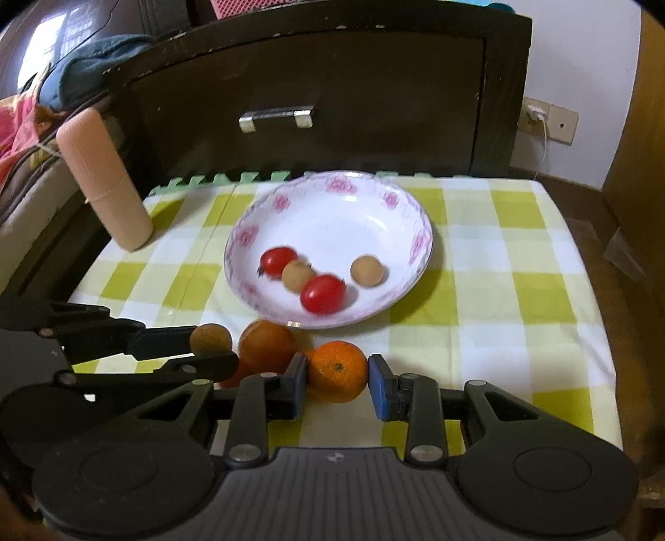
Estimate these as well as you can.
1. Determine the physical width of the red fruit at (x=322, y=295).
Probably around 1.2 inches.
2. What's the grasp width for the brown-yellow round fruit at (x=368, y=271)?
1.1 inches, roughly.
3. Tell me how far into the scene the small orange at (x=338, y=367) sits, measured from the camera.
It's 5.4 inches away.
